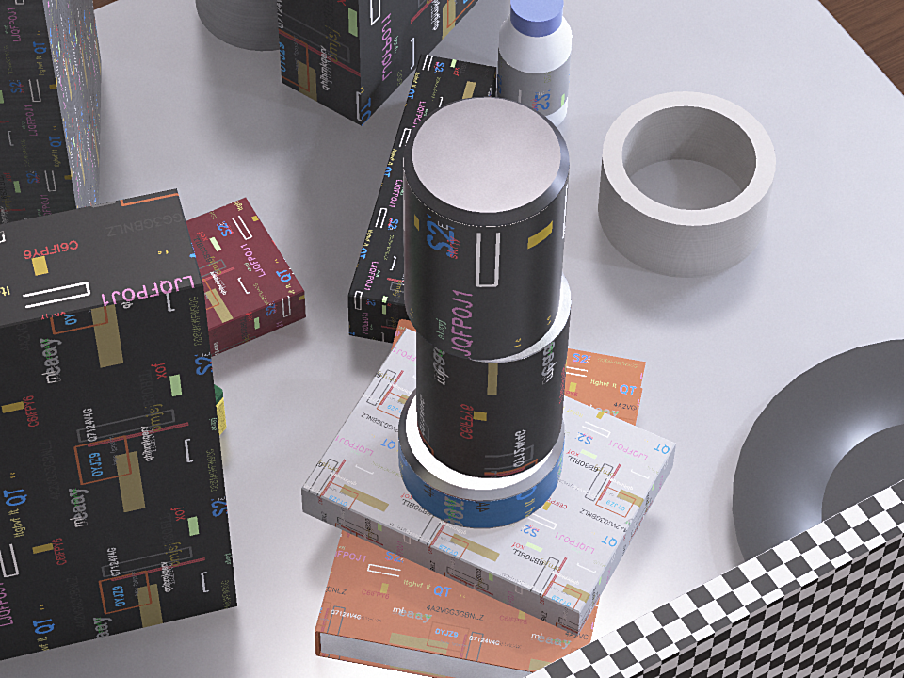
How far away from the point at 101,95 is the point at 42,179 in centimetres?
22.2

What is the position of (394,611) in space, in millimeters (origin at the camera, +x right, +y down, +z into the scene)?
(-30, 139, 1406)

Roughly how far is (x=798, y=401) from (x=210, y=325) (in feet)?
1.06

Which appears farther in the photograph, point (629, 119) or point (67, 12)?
point (629, 119)

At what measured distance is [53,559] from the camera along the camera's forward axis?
4.441ft

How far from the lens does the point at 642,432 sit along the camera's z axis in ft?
4.73

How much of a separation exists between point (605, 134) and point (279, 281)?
229mm

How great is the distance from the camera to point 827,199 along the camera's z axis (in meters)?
1.60

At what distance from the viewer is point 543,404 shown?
1342 millimetres

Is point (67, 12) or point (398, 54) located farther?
point (398, 54)

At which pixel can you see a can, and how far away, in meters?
(484, 226), 1.204 meters

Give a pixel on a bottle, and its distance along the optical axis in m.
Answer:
(536,56), 1.573 m

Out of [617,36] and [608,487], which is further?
[617,36]

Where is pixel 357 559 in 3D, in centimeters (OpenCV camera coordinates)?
(-4.9, 11.4, 142.4)

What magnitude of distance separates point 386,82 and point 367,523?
12.81 inches

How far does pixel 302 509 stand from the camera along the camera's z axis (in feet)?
4.72

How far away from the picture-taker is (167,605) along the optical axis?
141.6 cm

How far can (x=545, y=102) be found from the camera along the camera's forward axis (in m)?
1.60

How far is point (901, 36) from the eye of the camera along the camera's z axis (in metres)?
2.54
